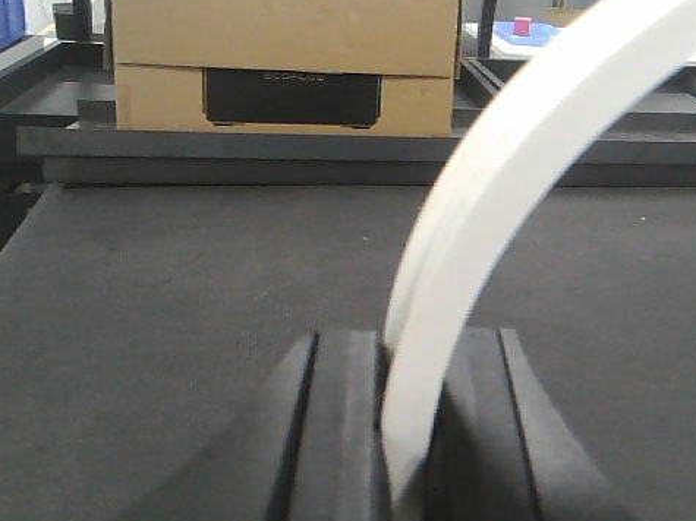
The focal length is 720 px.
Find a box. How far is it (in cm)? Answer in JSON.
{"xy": [252, 50], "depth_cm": 94.6}
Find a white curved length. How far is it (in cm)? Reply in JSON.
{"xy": [626, 46], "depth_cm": 7.9}
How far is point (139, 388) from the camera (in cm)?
59.8
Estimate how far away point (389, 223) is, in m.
0.917
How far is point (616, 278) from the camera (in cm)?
83.0
